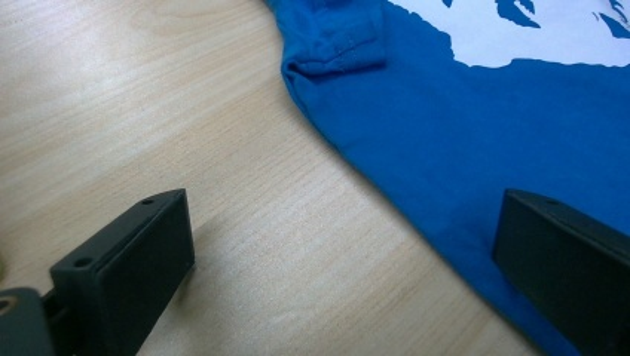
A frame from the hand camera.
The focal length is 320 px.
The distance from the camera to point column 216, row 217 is 10.4 centimeters.
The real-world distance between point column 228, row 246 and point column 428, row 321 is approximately 6.2 centimeters.
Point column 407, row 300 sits 9.3 centimeters from the camera.
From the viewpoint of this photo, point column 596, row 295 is 6.0 centimeters away.
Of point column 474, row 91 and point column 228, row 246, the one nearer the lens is point column 228, row 246.
